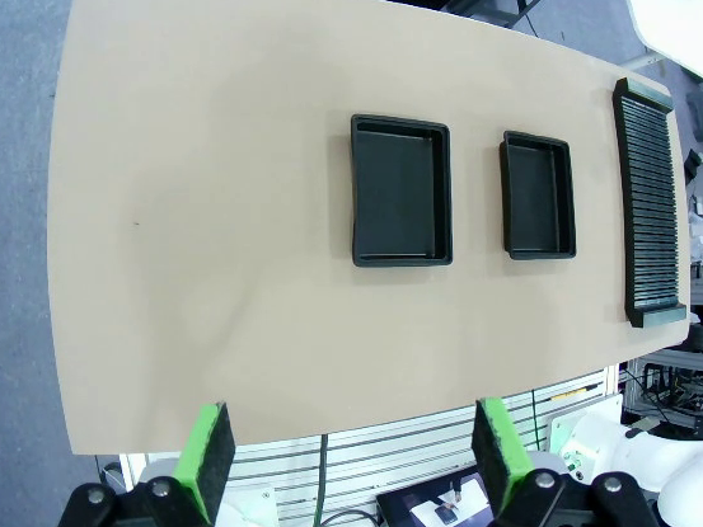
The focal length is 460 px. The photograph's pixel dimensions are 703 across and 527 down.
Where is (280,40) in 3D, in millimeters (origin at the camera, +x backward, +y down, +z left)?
(-540, -290, 92)

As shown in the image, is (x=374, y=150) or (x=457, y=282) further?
(x=457, y=282)

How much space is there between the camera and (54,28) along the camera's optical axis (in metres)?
1.147

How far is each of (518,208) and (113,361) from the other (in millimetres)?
598

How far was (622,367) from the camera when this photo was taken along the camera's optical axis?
191.1 cm

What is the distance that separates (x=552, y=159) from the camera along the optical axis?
0.690m

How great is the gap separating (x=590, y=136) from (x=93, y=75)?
0.792 metres

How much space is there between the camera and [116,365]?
47.5cm

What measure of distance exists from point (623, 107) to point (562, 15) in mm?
1621

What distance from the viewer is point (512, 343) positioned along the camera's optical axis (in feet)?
2.182

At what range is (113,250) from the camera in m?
0.476

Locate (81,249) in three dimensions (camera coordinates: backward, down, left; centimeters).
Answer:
(-46.2, -1.7, 30.8)

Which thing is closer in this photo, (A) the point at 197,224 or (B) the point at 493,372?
(A) the point at 197,224

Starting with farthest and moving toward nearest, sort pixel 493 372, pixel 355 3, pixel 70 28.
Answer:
1. pixel 493 372
2. pixel 355 3
3. pixel 70 28

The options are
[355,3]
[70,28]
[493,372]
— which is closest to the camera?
[70,28]

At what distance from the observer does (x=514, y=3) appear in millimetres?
1760

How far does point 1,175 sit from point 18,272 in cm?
31.0

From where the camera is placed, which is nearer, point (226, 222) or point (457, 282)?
point (226, 222)

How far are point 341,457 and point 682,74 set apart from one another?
121.82 inches

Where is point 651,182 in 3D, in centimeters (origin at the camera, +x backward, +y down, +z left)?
(-76.6, -16.4, -59.6)

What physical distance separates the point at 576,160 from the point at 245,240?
1.860 ft

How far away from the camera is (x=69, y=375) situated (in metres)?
0.454

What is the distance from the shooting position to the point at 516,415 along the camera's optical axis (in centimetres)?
82.9
